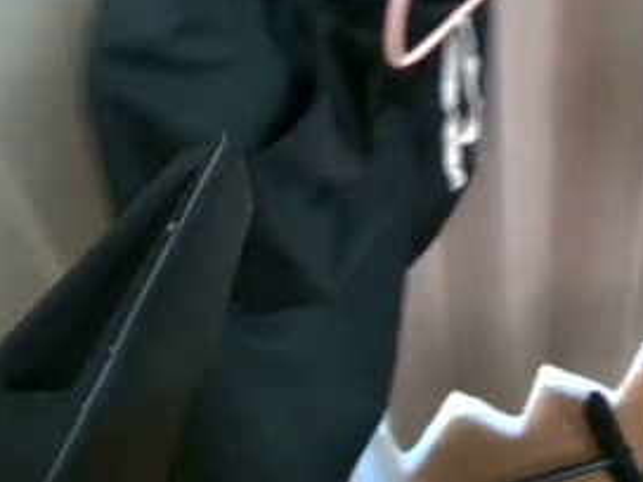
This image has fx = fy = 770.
* **measured depth of the surface at <542, 343>:** 1256 mm
* **the surface at <280, 476> vs the surface at <585, 388> closest:** the surface at <280, 476>
* **the surface at <176, 15> camera range:** 381 mm
* **the surface at <627, 116> range from camera:** 876 mm
* **depth of the surface at <41, 211>:** 891 mm
* **the surface at <589, 395> depth from viewpoint:** 1301 mm
